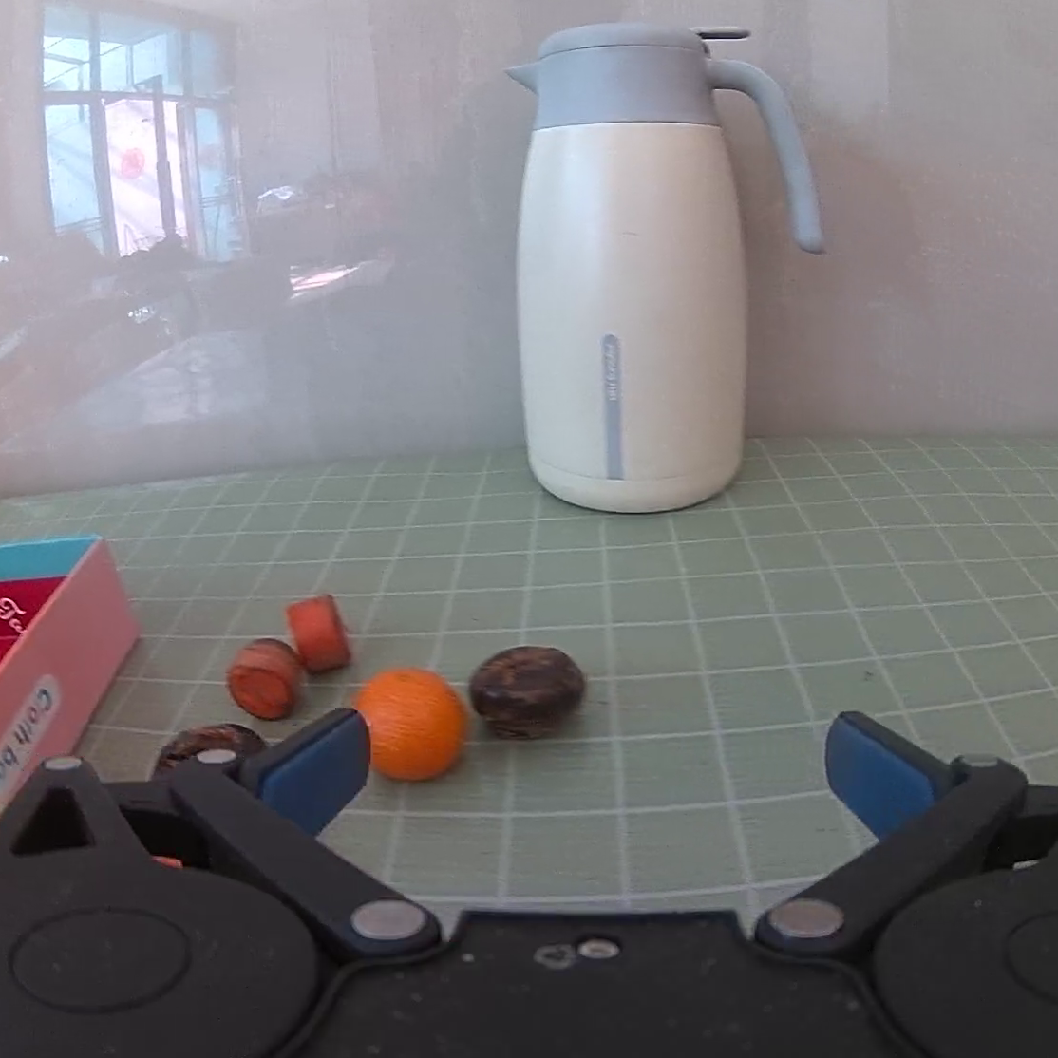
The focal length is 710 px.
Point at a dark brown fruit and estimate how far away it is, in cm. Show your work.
Location: (527, 680)
Endpoints: (468, 692), (585, 692)
Size in pixels = 585 - 468 = 117 px
Physical size ~ 4.1 cm
Distance from the camera = focal length * physical size / size in pixels = 710 * 4.1 / 117 = 24.9 cm
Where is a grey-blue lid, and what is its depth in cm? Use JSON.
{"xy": [625, 80], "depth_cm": 29.2}
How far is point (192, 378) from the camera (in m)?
0.476
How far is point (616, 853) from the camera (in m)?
0.206
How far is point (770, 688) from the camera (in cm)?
26.8
